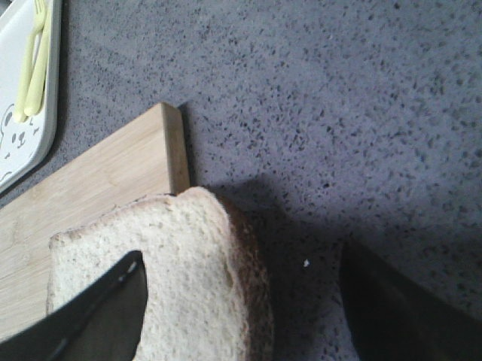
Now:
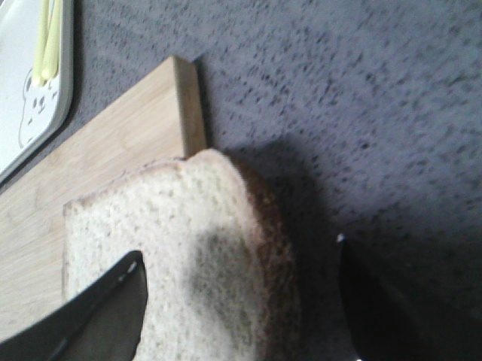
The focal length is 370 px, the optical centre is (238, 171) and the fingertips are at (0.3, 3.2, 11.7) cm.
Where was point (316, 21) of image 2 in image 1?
[287, 81]
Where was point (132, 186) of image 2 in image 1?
[122, 219]
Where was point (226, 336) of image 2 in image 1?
[210, 351]
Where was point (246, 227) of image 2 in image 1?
[229, 253]
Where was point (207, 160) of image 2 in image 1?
[195, 196]
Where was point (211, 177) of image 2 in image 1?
[198, 211]
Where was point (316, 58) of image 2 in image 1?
[287, 111]
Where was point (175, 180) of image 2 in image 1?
[165, 213]
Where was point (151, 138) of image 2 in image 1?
[139, 175]
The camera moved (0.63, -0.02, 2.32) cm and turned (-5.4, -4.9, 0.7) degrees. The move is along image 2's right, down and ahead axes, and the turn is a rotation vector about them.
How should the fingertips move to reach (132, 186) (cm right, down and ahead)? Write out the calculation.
Same point in image 1: (122, 219)
Lens distortion: small
Corrected for the turn = (122, 219) rotated by (5.4, 4.9, -0.7) degrees = (157, 184)
Disparity in x = 157 - 132 = 25 px
Pixels from centre = 157 - 238 = -81 px
Depth = (focal length · move right - pixels from centre · move ahead) / disparity = (370 · 0.63 - (-81) · 2.32) / 25 = (233.1 - (-187.92)) / 25 = 421.02 / 25 = 16.8 cm
Right of the camera = (x - centre x) · depth / focal length = (132 - 238) · 16.8 / 370 = -4.8 cm
Down from the camera = (y - centre y) · depth / focal length = (186 - 171) · 16.8 / 370 = 0.7 cm
From the fingertips = (right, down, depth) - fingertips = (-4.8, 0.7, 16.8) - (0.3, 3.2, 11.7) = (-5.1, -2.5, 5.1) cm
Between the fingers? no
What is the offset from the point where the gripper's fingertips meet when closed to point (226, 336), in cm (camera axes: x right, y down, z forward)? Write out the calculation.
Same point in image 1: (210, 351)
Lens distortion: small
Corrected for the turn = (210, 351) rotated by (5.4, 4.9, -0.7) degrees = (244, 309)
Disparity in y = 309 - 336 = -27 px
Pixels from centre = 309 - 171 = 138 px
Depth = (focal length · move down - pixels from centre · move ahead) / disparity = (370 · (-0.02) - 138 · 2.32) / (-27) = (-7.4 - 320.16) / (-27) = -327.56 / (-27) = 12.1 cm
Right of the camera = (x - centre x) · depth / focal length = (226 - 238) · 12.1 / 370 = -0.4 cm
Down from the camera = (y - centre y) · depth / focal length = (336 - 171) · 12.1 / 370 = 5.4 cm
From the fingertips = (right, down, depth) - fingertips = (-0.4, 5.4, 12.1) - (0.3, 3.2, 11.7) = (-0.7, 2.2, 0.4) cm
Between the fingers? no
